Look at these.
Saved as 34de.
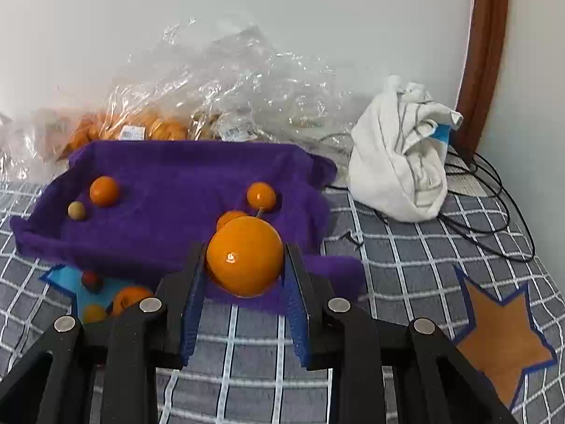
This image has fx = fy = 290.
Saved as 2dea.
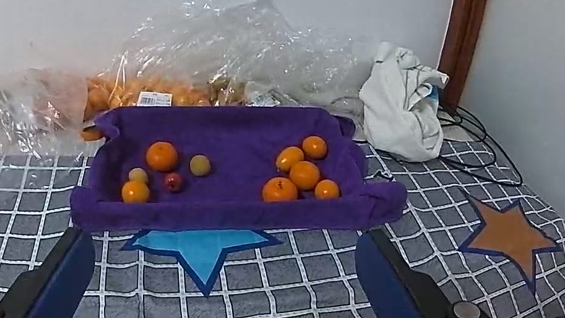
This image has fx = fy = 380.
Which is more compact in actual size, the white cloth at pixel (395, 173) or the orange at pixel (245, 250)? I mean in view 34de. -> orange
